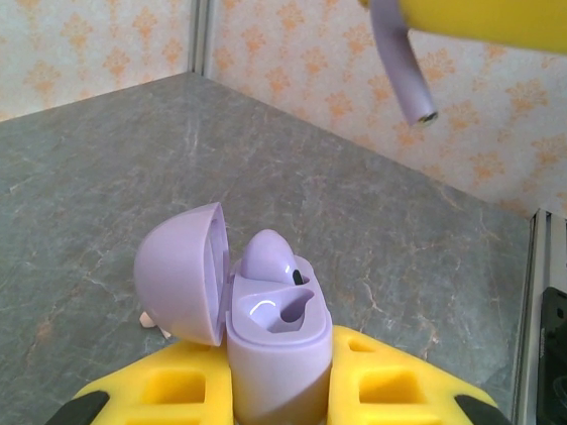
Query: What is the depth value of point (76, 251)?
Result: 39.5 cm
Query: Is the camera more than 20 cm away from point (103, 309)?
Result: yes
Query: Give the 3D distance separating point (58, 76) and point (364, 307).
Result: 58.4 cm
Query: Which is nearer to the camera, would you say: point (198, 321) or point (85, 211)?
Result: point (198, 321)
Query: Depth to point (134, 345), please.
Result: 33.0 cm
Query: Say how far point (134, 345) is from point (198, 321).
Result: 30.1 cm
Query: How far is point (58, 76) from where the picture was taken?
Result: 62.0 cm
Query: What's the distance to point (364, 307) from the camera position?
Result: 41.6 cm
